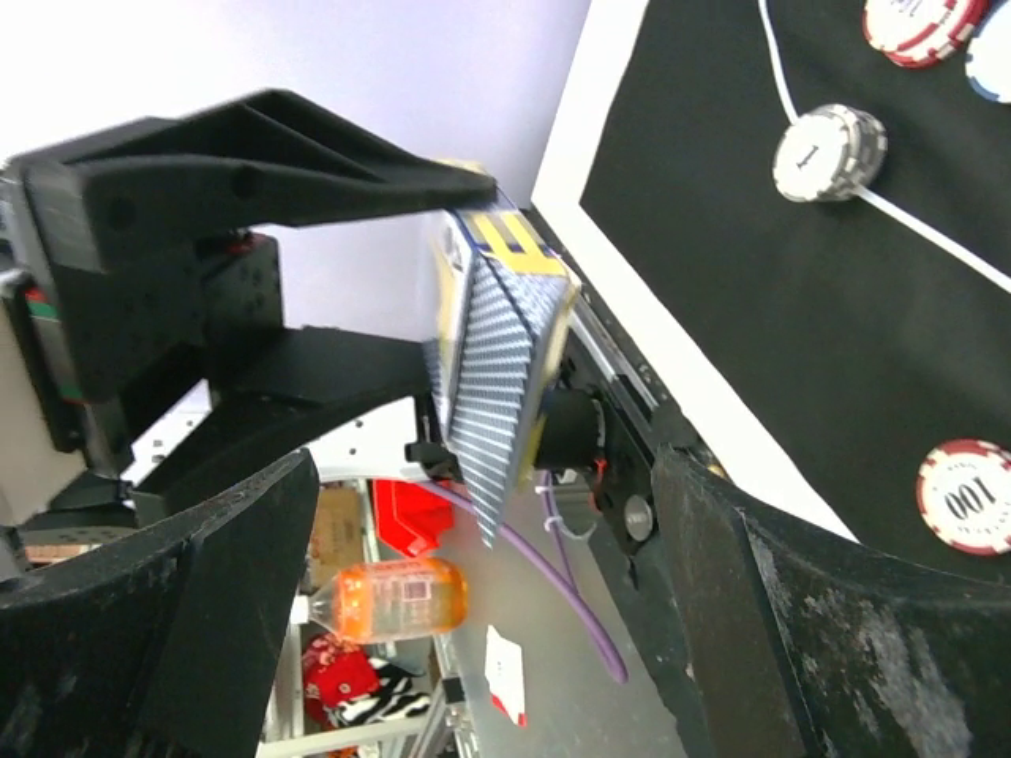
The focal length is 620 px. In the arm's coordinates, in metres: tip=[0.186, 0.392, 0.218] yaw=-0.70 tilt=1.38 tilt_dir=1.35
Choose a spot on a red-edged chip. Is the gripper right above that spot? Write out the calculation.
Red-edged chip: at (964, 482)
Where the gripper would land: (501, 464)
Error right in the picture ≈ -0.010 m, ignoring height (the point only appears right of the landing spot because of the viewpoint)
Error up in the picture ≈ -0.004 m
Picture right, in the arm's axes = (cos(yaw), sin(yaw)) = (cos(-0.70), sin(-0.70)) = (0.765, -0.644)
Picture up, in the arm's axes = (-sin(yaw), cos(yaw)) = (0.644, 0.765)
Move = error right × picture right + error up × picture up = -0.010 × (0.765, -0.644) + (-0.004) × (0.644, 0.765) = (-0.010, 0.003) m
Goal = tip + move = (0.186, 0.392) + (-0.010, 0.003) = (0.176, 0.395) m
Length of the move = √((-0.010)² + 0.003²) = 0.010 m
Lined up (within 0.02 m)? 0.010 < 0.02, so yes
